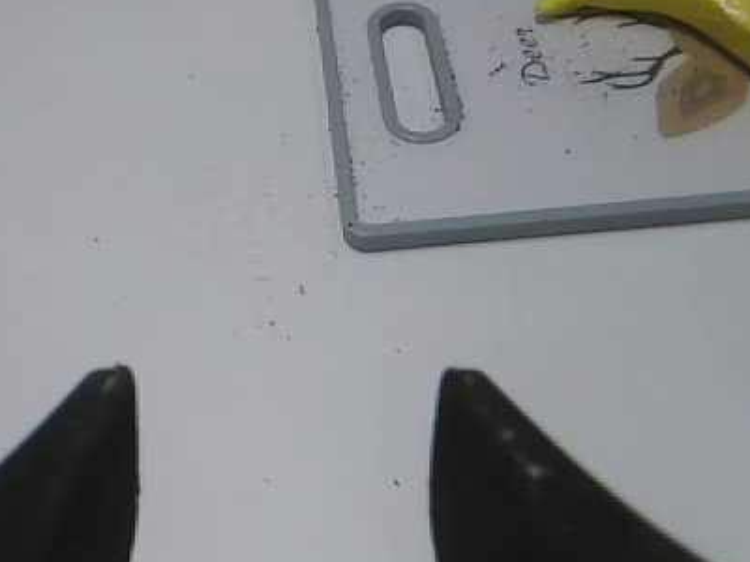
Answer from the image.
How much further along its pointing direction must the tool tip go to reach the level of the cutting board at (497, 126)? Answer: 34.2 cm
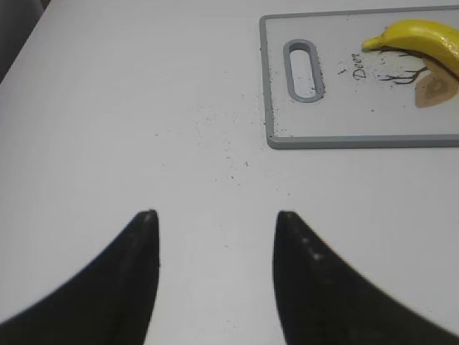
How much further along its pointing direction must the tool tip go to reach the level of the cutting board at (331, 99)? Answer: 33.3 cm
